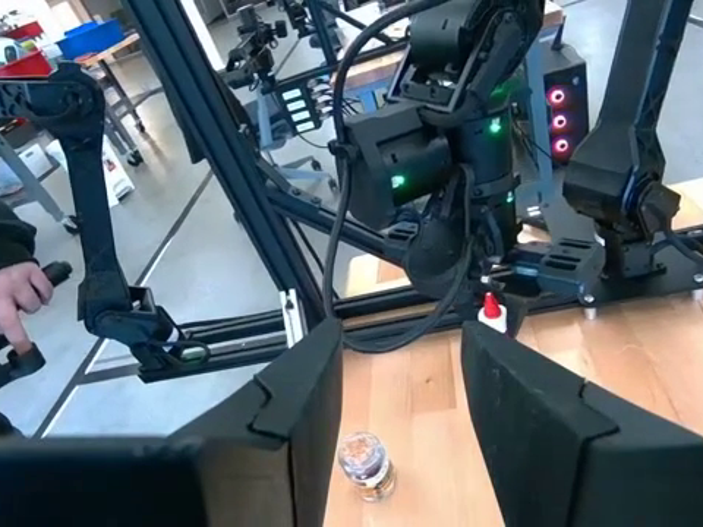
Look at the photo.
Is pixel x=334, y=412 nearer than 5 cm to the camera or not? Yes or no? no
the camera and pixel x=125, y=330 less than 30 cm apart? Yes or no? no
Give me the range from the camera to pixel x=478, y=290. 43.2 cm
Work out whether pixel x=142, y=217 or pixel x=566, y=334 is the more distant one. pixel x=142, y=217
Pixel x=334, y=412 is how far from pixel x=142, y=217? 386.3 cm
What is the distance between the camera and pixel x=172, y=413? 185.3 cm
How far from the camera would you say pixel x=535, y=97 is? 179.2 cm
